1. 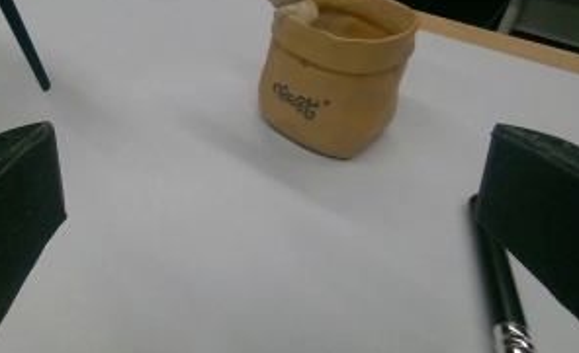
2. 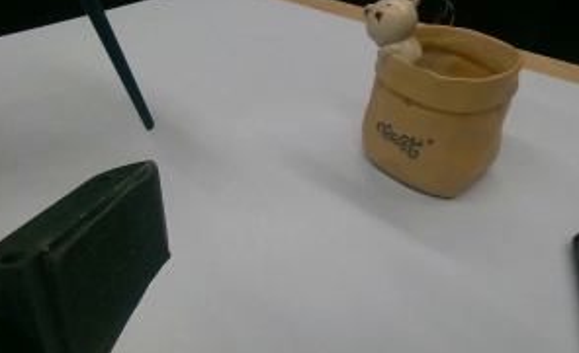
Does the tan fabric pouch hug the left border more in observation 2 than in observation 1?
no

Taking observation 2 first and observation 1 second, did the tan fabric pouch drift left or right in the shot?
left

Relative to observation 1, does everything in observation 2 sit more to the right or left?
right

